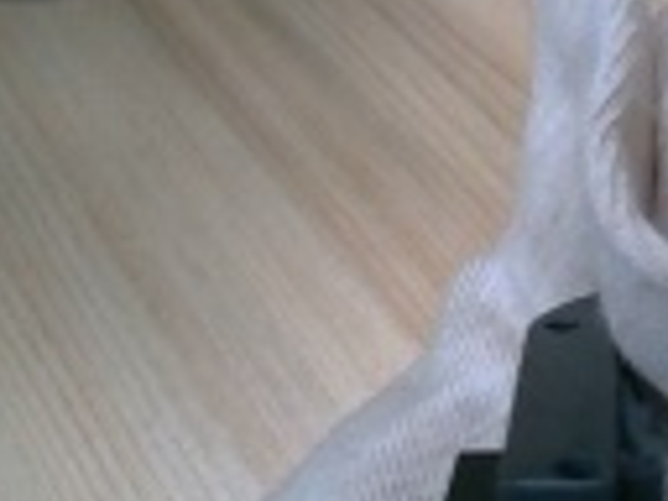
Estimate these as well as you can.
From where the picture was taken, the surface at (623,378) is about 8.1 cm away.
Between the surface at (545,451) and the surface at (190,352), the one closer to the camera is the surface at (545,451).
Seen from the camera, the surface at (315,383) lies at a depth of 15.1 cm.
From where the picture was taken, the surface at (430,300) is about 14.5 cm away.
